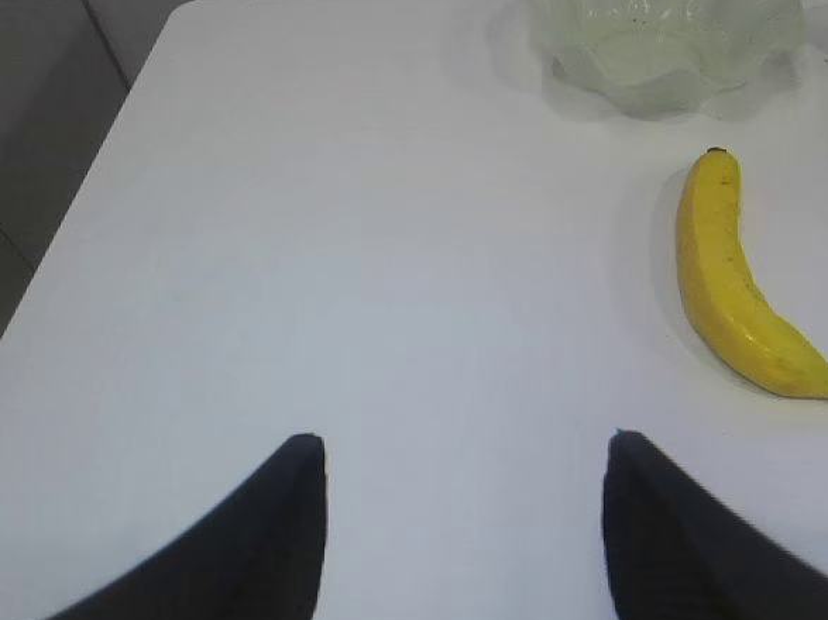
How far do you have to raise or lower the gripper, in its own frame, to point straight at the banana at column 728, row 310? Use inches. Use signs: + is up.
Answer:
-2.7
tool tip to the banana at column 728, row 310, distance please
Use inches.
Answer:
11.7
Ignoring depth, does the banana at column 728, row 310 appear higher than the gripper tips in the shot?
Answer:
yes
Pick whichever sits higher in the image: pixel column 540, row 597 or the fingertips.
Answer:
the fingertips
